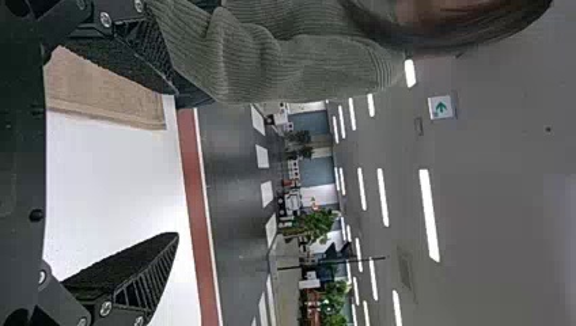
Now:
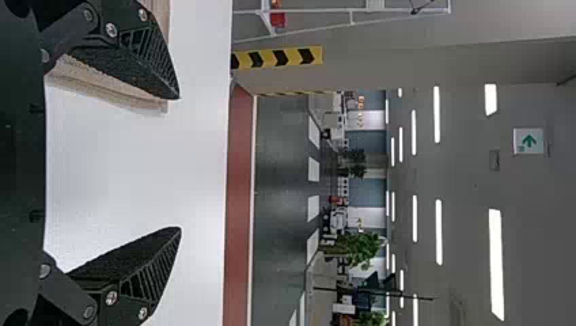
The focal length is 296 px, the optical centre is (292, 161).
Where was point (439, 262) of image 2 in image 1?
[386, 225]
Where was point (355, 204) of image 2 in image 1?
[307, 184]
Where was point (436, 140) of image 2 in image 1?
[371, 114]
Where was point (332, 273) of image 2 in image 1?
[294, 252]
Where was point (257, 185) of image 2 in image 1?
[208, 179]
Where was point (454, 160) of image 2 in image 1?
[388, 131]
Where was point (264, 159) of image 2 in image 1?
[212, 153]
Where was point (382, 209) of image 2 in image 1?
[332, 185]
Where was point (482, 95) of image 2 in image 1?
[403, 71]
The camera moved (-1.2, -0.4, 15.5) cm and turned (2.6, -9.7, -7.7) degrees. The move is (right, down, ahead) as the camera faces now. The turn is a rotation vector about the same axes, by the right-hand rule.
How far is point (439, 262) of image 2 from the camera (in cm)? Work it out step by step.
Same point in image 1: (386, 225)
Lens distortion: small
Corrected for the turn = (386, 225) rotated by (-2.6, 9.7, 7.7) degrees = (435, 261)
Disparity in x = 435 - 439 = -4 px, too small to triangulate
Depth by eye ≈ 575.1 cm
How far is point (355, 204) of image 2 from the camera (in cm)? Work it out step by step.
Same point in image 1: (307, 184)
Lens distortion: small
Corrected for the turn = (307, 184) rotated by (-2.6, 9.7, 7.7) degrees = (354, 204)
Disparity in x = 354 - 355 = -1 px, too small to triangulate
Depth by eye ≈ 1099.1 cm
